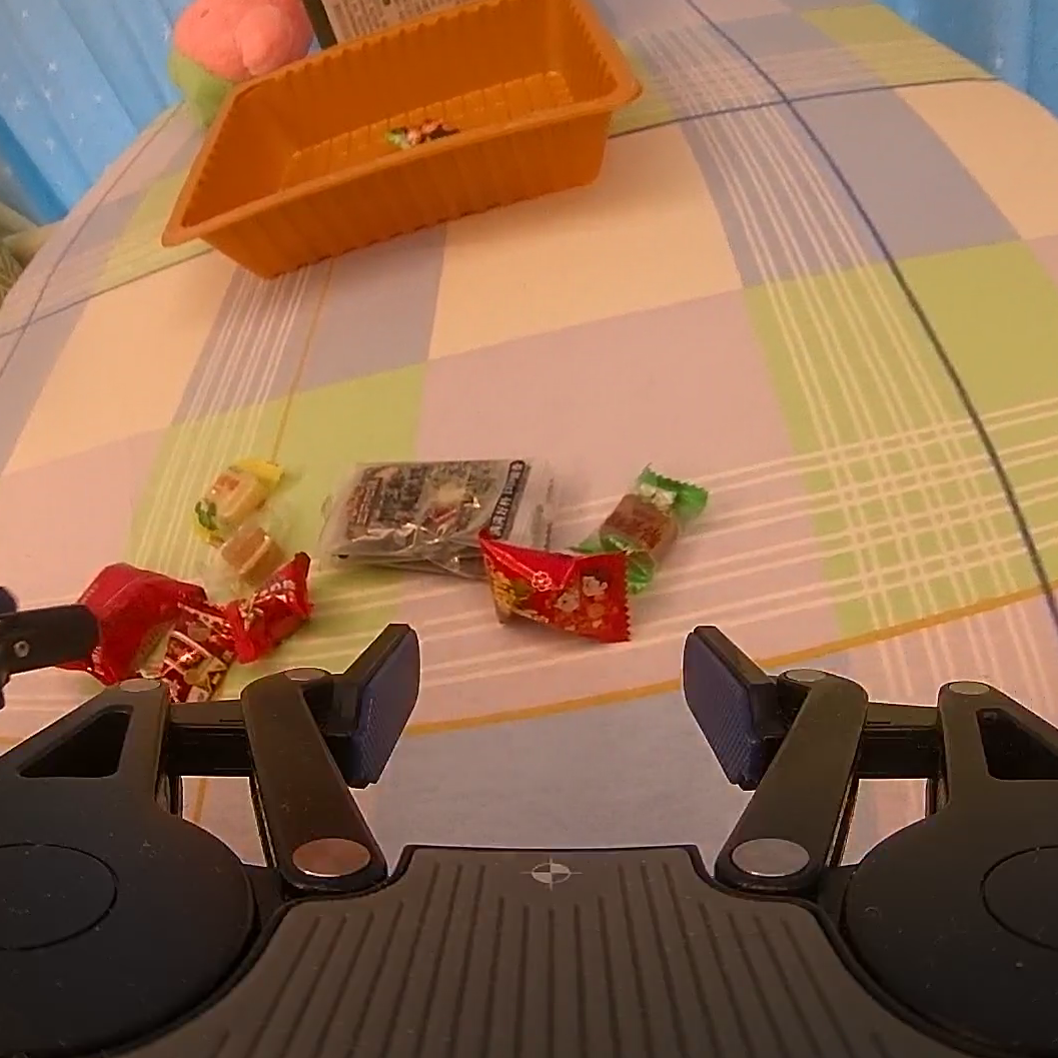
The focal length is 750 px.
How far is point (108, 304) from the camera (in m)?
0.462
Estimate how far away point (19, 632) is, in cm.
18.1
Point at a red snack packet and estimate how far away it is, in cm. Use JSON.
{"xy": [560, 590], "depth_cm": 21.6}
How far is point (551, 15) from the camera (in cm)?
45.8
